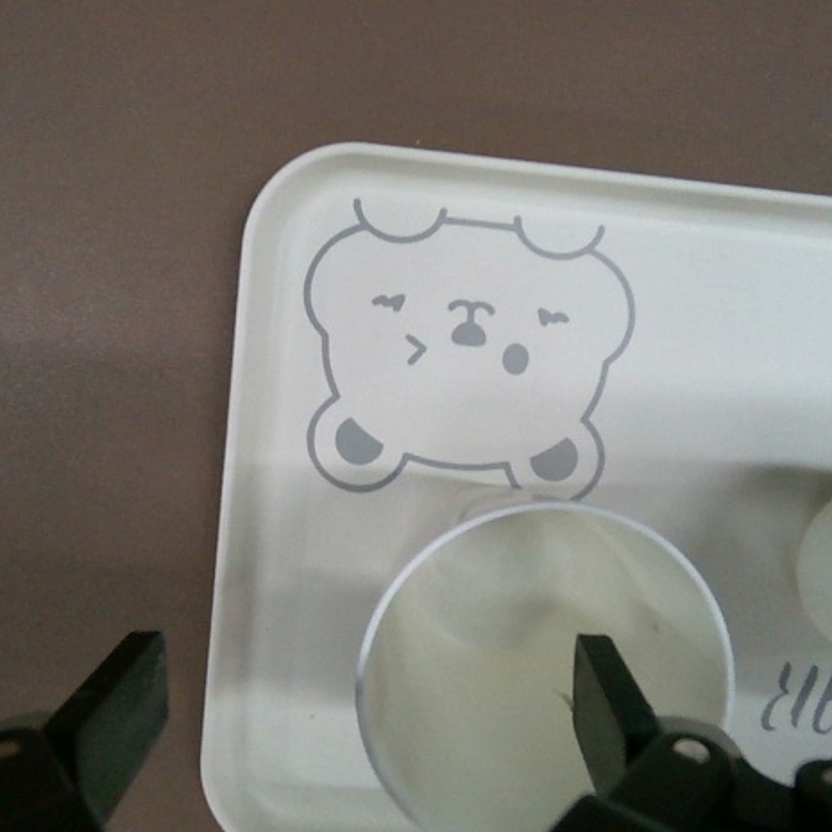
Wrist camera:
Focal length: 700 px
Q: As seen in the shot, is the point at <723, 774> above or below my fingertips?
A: Below.
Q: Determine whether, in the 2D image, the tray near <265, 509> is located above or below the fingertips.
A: Above.
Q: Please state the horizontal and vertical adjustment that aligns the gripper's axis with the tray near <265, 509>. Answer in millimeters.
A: 36 left and 27 up
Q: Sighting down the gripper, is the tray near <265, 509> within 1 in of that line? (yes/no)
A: No.
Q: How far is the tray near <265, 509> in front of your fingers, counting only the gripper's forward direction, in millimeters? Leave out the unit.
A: 55
